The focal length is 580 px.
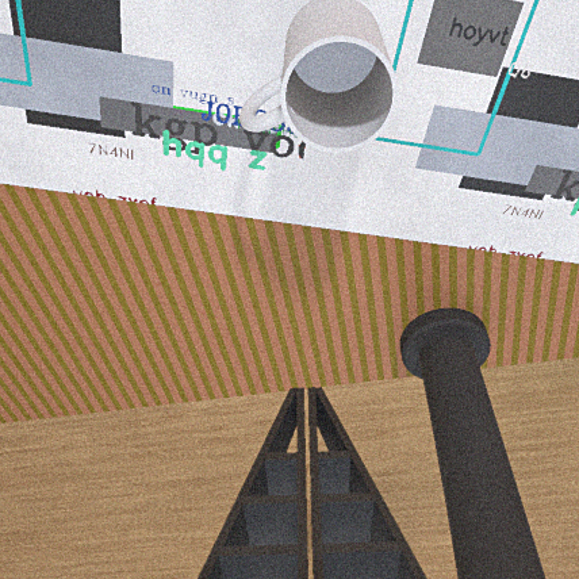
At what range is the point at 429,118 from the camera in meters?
0.448

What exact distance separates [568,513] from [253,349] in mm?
2172

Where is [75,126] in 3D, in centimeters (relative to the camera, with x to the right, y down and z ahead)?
(-16.8, -12.8, 46.1)

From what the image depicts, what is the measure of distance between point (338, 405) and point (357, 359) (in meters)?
1.292

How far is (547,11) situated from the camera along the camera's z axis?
15.68 inches

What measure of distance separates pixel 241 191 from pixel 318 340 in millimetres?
188

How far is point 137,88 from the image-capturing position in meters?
0.441

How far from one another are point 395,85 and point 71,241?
334 mm

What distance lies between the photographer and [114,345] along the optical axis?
0.613 m

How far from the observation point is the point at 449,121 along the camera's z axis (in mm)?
449

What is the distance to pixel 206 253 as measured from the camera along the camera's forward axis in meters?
0.535

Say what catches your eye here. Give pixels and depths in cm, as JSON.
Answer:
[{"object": "mug", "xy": [330, 79], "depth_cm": 42.8}]

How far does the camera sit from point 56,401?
2.202ft

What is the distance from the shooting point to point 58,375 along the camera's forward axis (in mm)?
644

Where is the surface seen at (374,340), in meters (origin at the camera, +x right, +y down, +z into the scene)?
(0.088, 0.053, 0.599)
